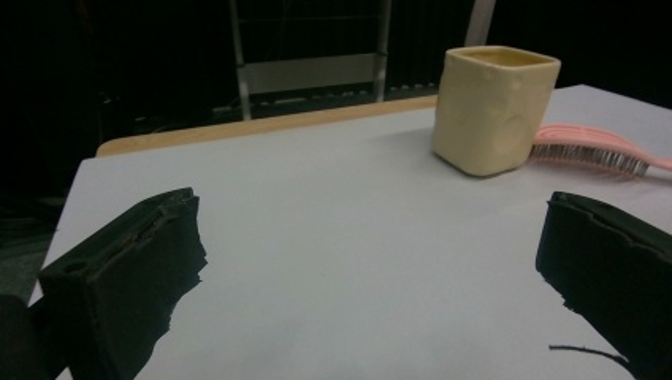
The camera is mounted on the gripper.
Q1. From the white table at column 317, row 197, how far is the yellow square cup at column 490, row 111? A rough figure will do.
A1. Around 173 millimeters, point to point.

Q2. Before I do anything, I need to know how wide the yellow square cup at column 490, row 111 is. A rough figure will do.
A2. Best guess: 101 millimeters.

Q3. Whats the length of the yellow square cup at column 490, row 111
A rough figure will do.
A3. My estimate is 142 millimeters.

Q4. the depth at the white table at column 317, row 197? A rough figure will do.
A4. Somewhere near 317 millimeters.

